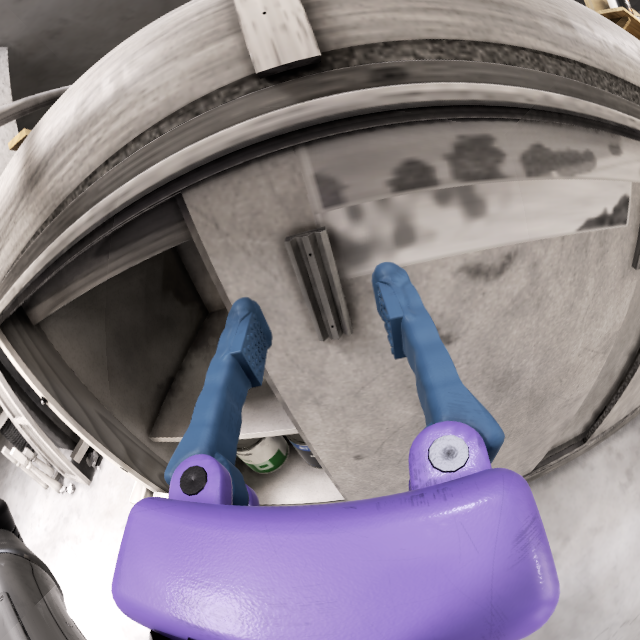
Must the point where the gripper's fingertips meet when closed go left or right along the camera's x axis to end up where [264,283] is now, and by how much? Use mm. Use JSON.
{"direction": "left", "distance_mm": 37}

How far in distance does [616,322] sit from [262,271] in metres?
0.44

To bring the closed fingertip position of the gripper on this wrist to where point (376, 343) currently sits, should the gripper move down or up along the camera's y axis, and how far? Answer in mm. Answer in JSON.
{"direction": "down", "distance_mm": 26}

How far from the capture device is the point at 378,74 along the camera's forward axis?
104mm

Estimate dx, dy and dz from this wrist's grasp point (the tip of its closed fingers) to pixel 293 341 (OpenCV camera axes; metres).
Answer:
(-0.020, 0.024, 0.078)

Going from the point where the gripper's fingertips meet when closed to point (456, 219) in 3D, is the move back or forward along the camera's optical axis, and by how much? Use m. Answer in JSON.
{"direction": "forward", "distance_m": 0.021}

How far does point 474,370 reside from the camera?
9.40 inches

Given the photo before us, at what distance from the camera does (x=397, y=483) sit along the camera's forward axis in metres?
0.40

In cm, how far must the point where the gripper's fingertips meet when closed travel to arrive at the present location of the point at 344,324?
6.0

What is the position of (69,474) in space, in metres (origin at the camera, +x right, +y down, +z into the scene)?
(-1.371, 0.845, 0.867)

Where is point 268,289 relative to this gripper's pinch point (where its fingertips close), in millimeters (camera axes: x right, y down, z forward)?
(-35, -14, 51)

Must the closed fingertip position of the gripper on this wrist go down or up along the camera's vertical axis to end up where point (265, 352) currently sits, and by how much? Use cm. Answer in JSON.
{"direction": "down", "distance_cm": 2.3}

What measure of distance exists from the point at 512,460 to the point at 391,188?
56.4 cm

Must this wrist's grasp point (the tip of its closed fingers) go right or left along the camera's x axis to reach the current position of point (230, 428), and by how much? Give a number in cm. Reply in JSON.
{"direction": "left", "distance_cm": 3.1}

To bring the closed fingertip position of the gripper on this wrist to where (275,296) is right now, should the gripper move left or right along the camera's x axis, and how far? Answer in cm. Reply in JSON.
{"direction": "left", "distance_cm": 3.1}

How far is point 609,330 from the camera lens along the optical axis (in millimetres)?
217

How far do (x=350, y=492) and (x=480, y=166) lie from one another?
0.49 meters

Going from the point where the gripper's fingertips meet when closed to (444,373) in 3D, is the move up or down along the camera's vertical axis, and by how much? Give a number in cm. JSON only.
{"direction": "down", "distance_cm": 2.2}

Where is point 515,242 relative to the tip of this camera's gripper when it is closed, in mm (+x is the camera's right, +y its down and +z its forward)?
(148, -51, 27)

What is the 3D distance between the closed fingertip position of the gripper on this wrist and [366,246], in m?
0.06
